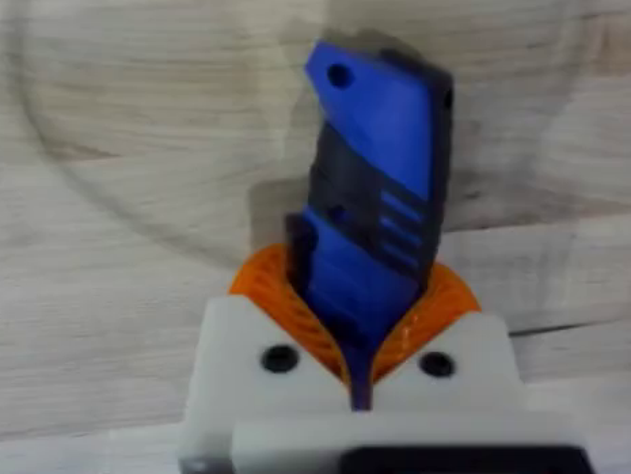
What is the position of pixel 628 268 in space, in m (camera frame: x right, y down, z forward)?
(0.138, 0.014, 0.210)

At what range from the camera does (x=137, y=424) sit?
24.9cm

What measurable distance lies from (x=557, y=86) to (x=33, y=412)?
10.45 inches

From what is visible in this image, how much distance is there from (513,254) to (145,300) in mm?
155

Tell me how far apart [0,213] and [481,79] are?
0.591ft

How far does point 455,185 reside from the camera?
188 mm

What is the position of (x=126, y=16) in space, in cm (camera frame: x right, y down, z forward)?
(-5.8, -6.8, 15.7)

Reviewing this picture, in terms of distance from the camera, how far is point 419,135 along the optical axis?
0.15 meters

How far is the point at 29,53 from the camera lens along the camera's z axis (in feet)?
0.53

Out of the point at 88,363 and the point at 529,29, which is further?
the point at 88,363

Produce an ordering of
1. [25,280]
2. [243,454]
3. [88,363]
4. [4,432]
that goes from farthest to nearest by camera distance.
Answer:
[4,432] → [88,363] → [25,280] → [243,454]

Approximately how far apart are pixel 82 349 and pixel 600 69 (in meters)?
0.23

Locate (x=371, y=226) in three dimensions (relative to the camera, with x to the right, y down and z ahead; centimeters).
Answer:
(1.8, -0.4, 16.0)

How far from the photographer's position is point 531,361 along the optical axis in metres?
0.24

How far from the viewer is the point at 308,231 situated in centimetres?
16.9

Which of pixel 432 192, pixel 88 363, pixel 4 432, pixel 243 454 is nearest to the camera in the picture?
pixel 243 454

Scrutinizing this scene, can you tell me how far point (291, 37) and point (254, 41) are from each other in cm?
1.2

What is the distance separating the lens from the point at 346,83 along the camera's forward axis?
15.9cm

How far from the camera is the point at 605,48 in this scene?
0.536 ft

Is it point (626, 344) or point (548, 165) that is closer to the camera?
point (548, 165)

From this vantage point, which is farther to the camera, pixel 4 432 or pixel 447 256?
pixel 4 432

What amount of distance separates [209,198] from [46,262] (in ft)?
0.23

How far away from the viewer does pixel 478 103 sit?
172 mm
